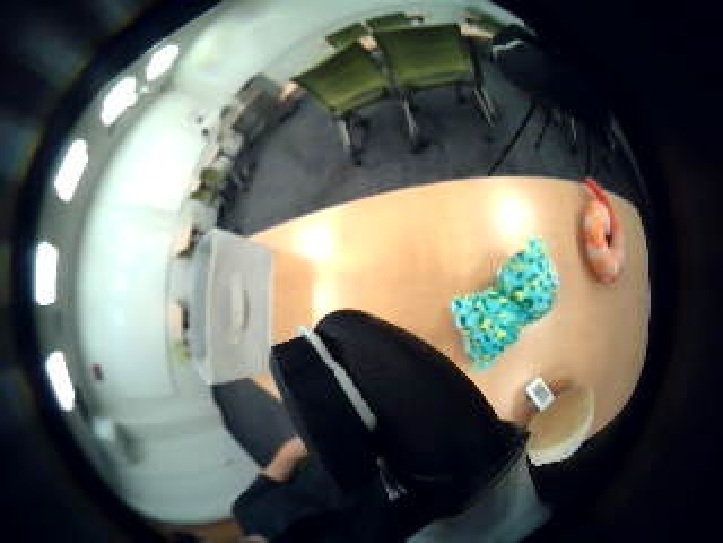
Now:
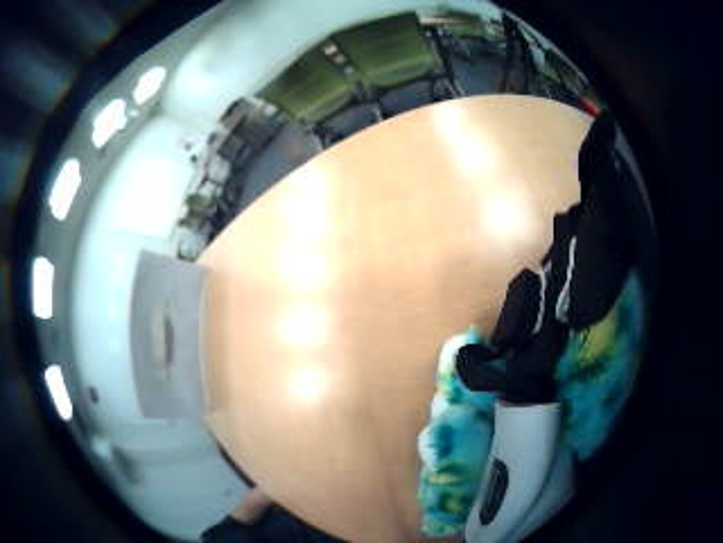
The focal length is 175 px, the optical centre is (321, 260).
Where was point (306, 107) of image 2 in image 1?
[338, 97]
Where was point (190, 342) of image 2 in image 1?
[261, 310]
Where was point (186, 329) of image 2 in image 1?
[258, 299]
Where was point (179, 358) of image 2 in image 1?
[252, 324]
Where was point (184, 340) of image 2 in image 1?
[256, 308]
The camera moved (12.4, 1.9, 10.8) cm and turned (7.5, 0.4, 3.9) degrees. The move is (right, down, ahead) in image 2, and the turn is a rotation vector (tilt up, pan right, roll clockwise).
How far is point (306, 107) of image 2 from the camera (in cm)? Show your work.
Match in image 1: (338, 97)
Lens distortion: too large to triangulate
Estimated depth ~ 82.4 cm
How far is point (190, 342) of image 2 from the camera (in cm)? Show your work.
Match in image 1: (261, 310)
Lens distortion: too large to triangulate
Estimated depth ~ 27.8 cm
